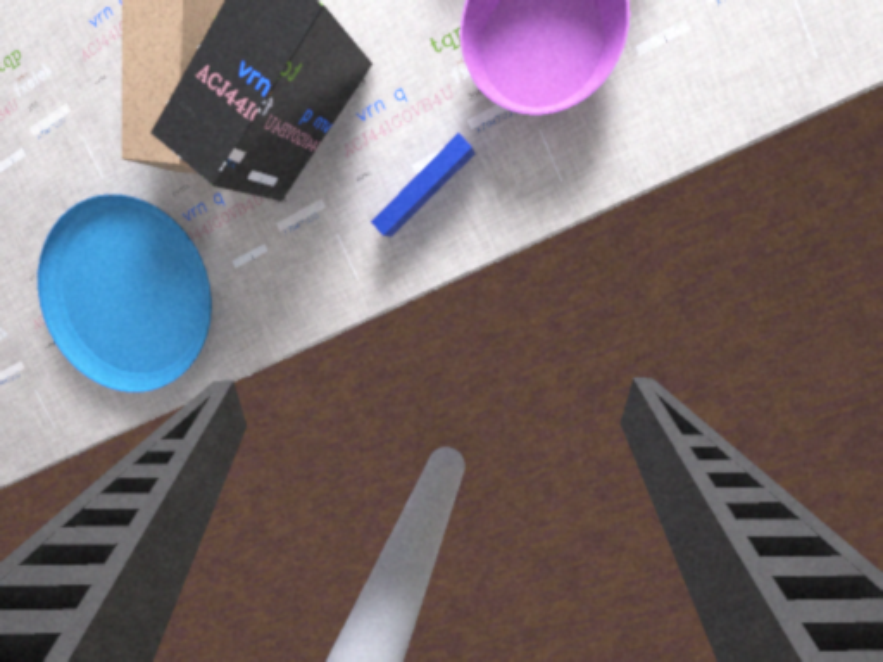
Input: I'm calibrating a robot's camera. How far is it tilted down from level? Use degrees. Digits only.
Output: 76
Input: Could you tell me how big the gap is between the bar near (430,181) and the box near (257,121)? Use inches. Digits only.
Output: 2.7
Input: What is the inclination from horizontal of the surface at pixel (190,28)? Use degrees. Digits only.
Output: 89
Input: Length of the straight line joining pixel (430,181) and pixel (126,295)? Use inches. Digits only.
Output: 10.5
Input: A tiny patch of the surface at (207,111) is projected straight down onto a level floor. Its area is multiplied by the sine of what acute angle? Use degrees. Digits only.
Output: 90
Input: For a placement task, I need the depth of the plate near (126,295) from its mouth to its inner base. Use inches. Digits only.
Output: 0.4
